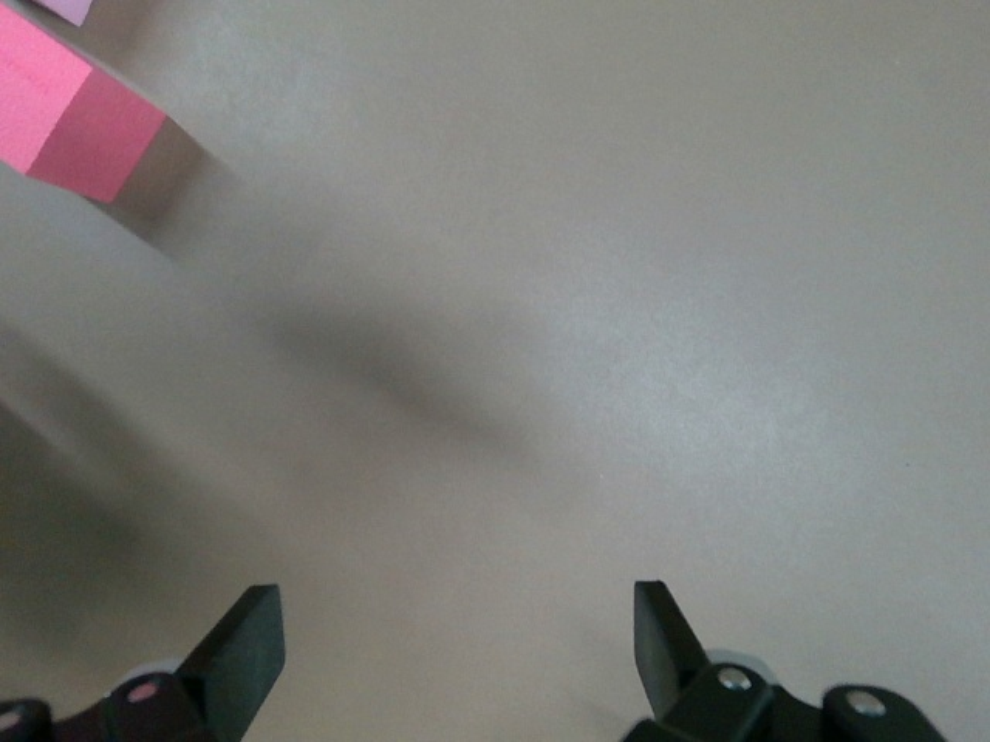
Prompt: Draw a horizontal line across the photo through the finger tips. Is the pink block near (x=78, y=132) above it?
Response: yes

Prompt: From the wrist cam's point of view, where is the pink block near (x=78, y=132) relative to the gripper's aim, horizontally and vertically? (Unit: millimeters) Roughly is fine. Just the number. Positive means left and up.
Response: (190, 161)

